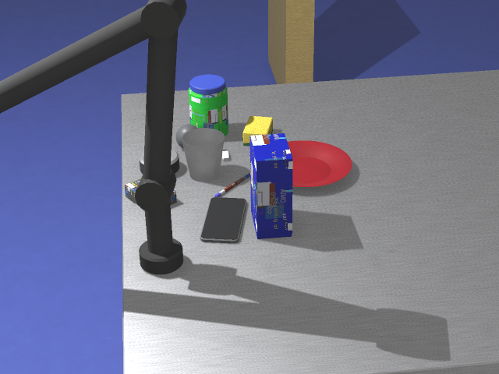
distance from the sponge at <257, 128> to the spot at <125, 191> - 0.36 m
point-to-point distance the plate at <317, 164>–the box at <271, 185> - 0.32 m
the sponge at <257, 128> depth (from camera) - 2.06 m
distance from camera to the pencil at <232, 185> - 1.90 m
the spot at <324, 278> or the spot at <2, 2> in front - The spot at <324, 278>
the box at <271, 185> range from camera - 1.68 m
